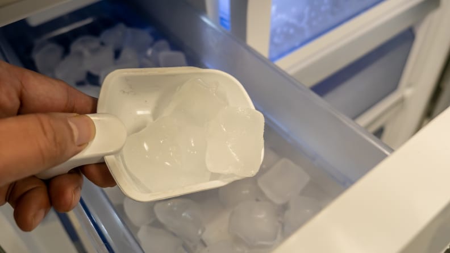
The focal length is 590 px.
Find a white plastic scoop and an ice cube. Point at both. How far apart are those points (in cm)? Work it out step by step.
White plastic scoop: at (134, 115), depth ≈ 37.9 cm
Ice cube: at (235, 141), depth ≈ 35.8 cm
Gap in the image plane ≈ 6.7 cm
Depth gap = 37.9 - 35.8 = 2.1 cm
Distance = sqrt(gap in the image plane^2 + depth gap^2) = sqrt(6.7^2 + 2.1^2) = 7.0 cm
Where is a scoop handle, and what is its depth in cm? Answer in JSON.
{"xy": [96, 147], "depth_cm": 31.1}
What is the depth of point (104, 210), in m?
0.365
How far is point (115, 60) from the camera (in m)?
0.509
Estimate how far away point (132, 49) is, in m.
0.510
